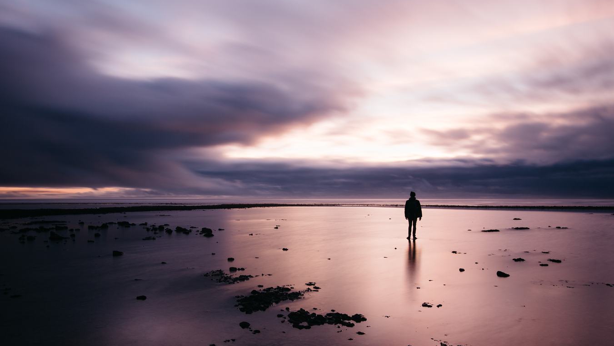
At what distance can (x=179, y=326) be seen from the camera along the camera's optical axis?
8.60m

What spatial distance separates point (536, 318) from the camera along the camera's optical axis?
30.5ft

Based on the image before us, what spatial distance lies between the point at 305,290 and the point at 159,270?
7.14 m

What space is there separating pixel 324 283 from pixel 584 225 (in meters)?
37.8

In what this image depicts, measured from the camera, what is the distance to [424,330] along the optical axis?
8449mm

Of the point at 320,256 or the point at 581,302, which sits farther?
the point at 320,256

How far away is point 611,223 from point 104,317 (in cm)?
5018

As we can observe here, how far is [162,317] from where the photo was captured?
30.5 feet

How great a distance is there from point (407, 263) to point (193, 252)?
11.8m

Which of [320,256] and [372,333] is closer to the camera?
[372,333]

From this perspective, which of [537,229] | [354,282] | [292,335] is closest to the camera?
[292,335]

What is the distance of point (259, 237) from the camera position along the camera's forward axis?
89.2ft

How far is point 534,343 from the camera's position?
7691 mm

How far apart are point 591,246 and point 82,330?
26.7m

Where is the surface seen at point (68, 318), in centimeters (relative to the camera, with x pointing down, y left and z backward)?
(386, 633, -921)

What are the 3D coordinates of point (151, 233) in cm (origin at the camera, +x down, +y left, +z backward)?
(533, 1372, -3075)

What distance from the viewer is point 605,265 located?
16.4m

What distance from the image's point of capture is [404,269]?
50.5ft

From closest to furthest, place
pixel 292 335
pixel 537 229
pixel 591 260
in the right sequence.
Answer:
1. pixel 292 335
2. pixel 591 260
3. pixel 537 229

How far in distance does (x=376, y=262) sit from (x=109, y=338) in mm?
12001

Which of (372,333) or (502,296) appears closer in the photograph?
(372,333)

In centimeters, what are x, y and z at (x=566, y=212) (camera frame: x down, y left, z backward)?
(712, -4638, -6459)

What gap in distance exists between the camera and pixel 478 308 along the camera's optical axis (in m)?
10.0
